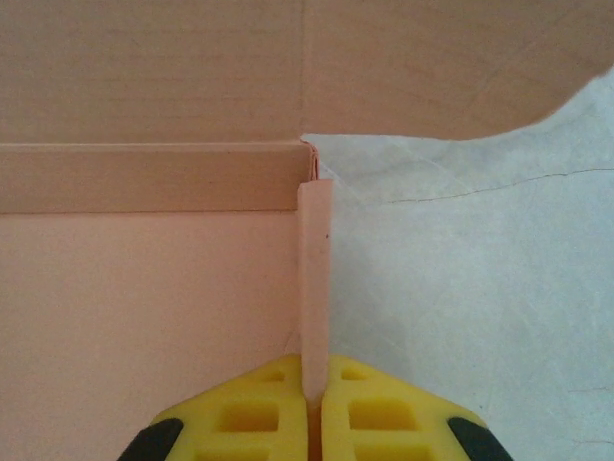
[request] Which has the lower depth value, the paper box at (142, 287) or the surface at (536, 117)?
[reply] The paper box at (142, 287) is closer to the camera.
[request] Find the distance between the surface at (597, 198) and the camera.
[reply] Depth: 0.133m.
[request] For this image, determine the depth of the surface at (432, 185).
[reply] Roughly 0.136m from the viewpoint.
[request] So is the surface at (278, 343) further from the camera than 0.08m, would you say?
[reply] yes
